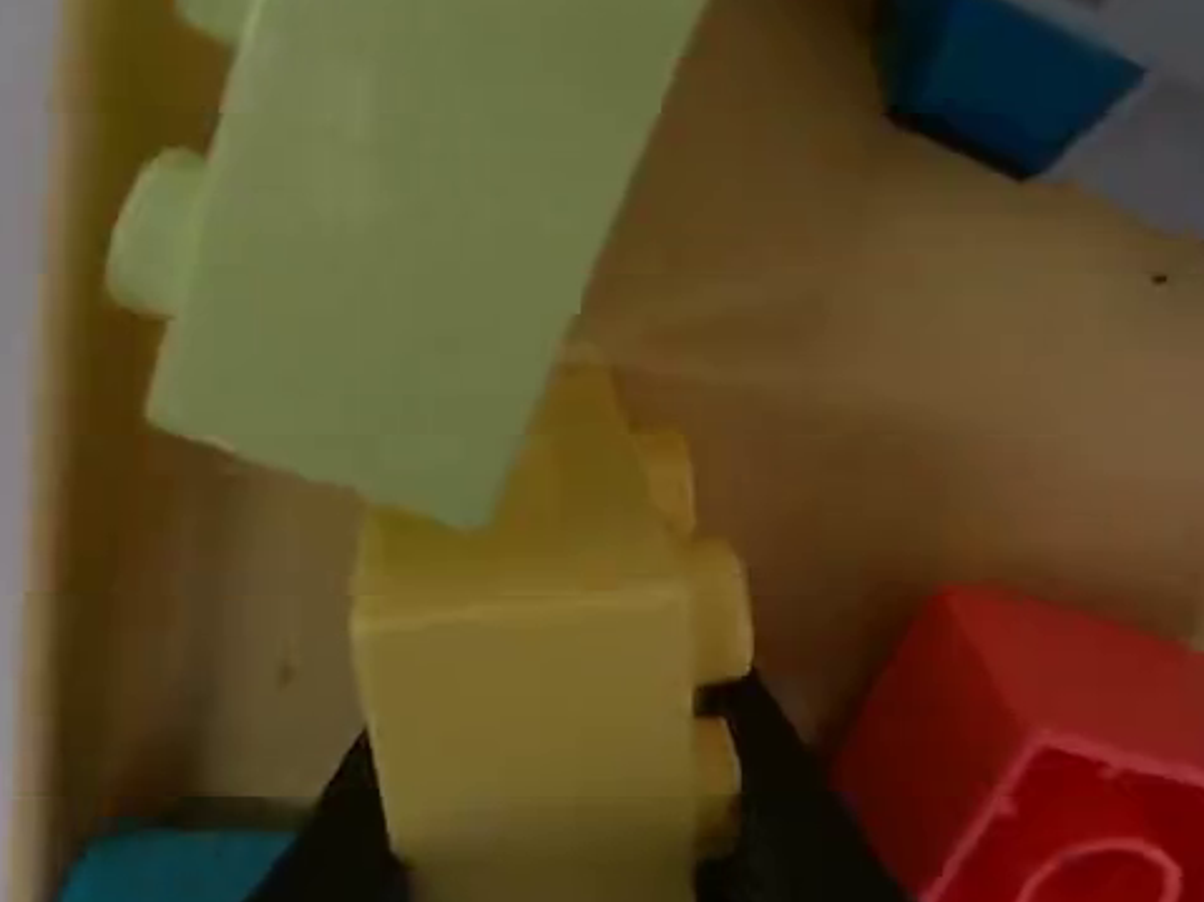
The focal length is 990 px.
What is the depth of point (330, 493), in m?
0.090
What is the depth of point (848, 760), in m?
0.097
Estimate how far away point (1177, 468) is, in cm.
9.0
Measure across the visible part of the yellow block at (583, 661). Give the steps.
Real size ~ 2.4 cm
Opposite edges: (358, 664), (750, 660)
Size in pixels = sqrt((750 - 358)**2 + (664 - 660)**2) = 392 px
